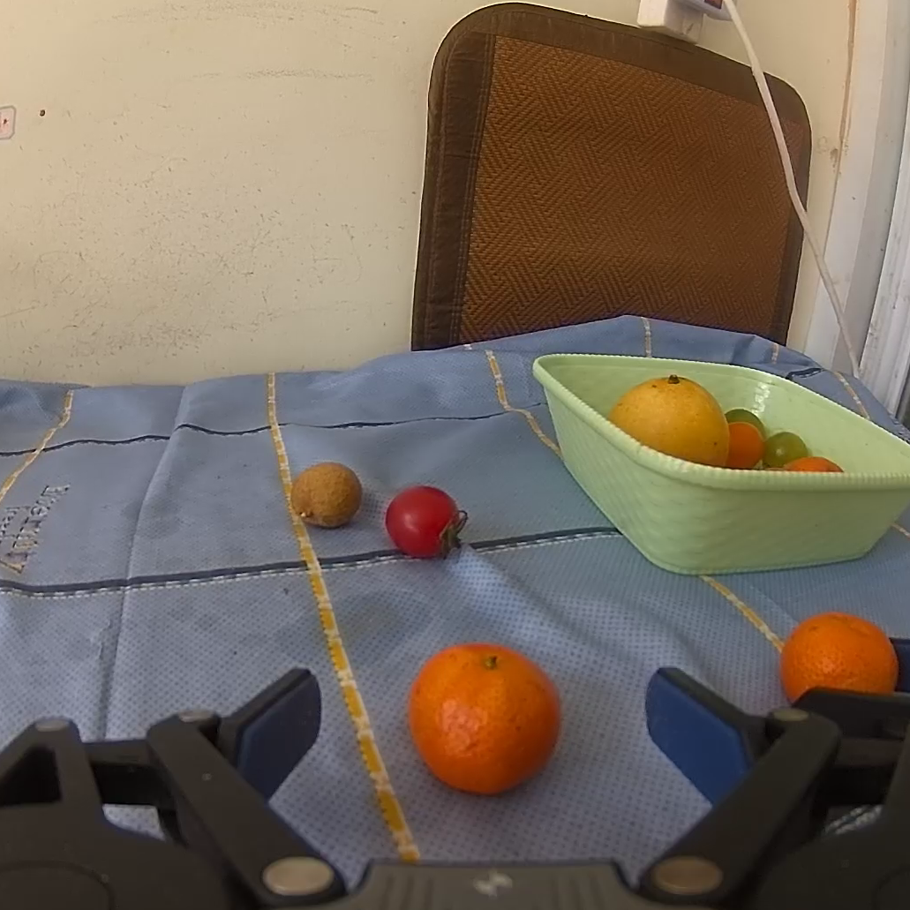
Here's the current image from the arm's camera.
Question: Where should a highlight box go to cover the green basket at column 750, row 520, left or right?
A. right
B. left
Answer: A

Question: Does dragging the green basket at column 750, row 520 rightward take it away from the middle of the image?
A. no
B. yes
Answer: B

